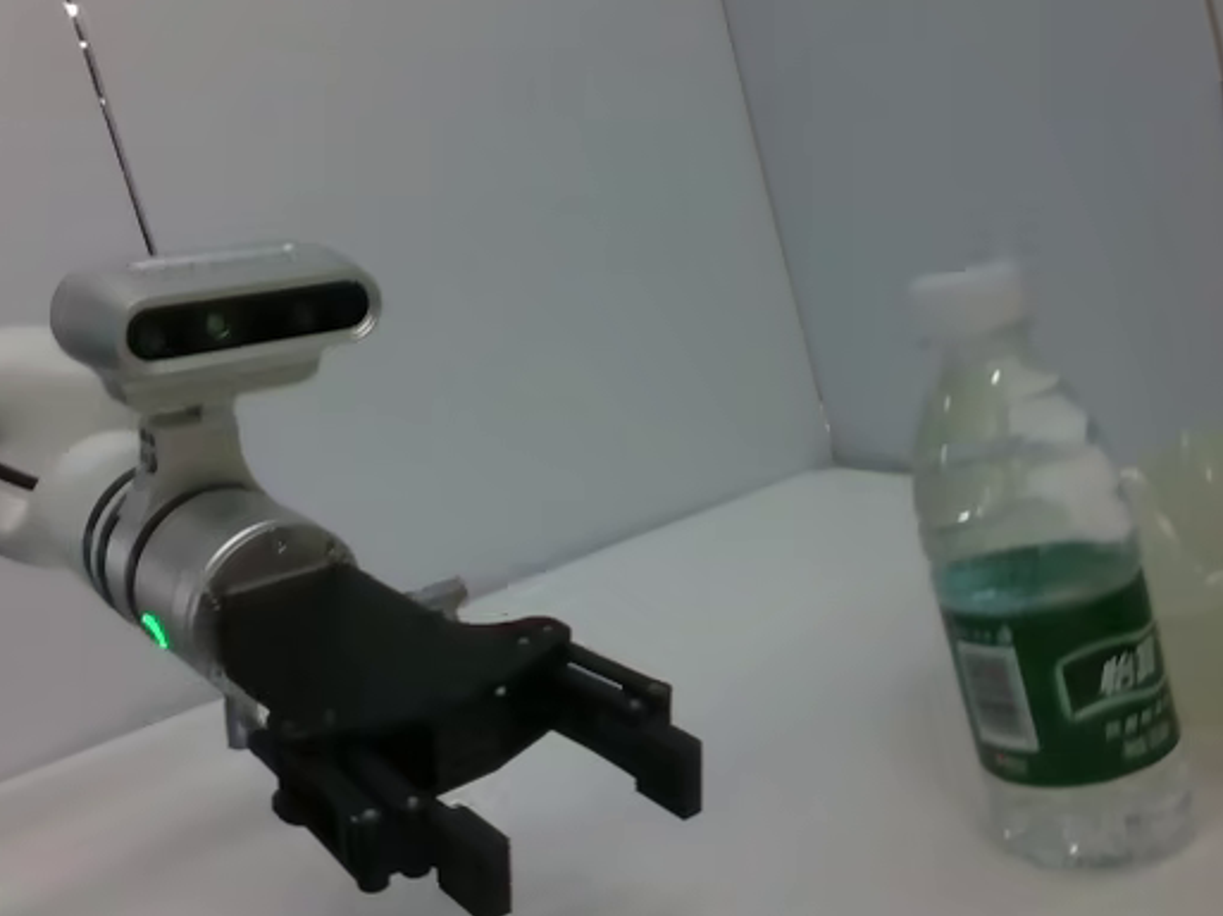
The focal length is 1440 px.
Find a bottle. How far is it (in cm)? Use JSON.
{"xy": [1050, 638], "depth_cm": 40.4}
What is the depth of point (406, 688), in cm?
37.7
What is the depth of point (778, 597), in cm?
75.2
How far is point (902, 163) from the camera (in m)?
0.85
